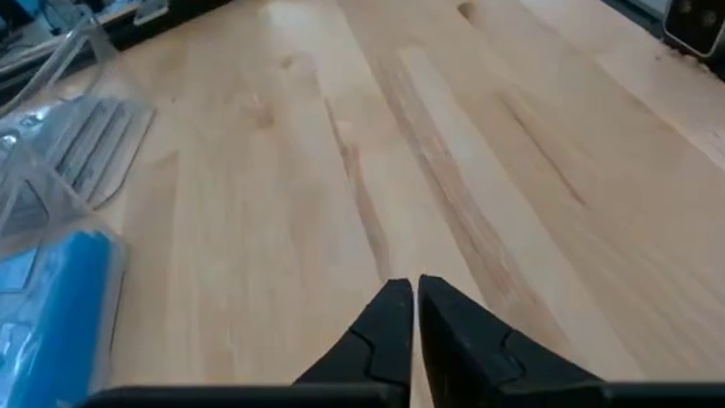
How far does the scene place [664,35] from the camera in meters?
0.281

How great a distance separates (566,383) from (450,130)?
0.856 ft

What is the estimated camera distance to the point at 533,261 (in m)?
0.223

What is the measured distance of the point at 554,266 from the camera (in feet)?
0.715

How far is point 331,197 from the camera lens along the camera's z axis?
30.0 centimetres

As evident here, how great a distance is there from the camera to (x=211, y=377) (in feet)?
0.793

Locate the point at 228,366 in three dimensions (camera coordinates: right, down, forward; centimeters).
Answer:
(-7.5, 9.1, 24.3)

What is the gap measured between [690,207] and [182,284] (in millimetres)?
300

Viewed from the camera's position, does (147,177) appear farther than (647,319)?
Yes

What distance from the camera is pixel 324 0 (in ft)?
1.646

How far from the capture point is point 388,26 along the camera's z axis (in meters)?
0.420

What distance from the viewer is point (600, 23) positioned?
0.324 m

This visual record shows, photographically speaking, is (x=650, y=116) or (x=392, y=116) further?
(x=392, y=116)

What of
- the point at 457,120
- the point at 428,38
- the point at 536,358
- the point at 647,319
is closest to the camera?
the point at 536,358

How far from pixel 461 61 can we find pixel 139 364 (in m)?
0.312

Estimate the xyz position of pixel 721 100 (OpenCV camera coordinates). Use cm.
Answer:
(20.8, -6.0, 24.8)

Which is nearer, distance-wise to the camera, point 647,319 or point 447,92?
point 647,319

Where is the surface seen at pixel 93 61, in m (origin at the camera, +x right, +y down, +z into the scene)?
(-0.369, -0.195, 0.605)

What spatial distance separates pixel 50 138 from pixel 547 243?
456 millimetres

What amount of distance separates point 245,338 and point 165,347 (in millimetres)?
55

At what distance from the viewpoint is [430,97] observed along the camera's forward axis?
33.3 centimetres

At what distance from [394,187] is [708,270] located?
6.70 inches

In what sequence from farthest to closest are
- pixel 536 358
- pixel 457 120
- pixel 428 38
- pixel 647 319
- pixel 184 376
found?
pixel 428 38 → pixel 457 120 → pixel 184 376 → pixel 647 319 → pixel 536 358
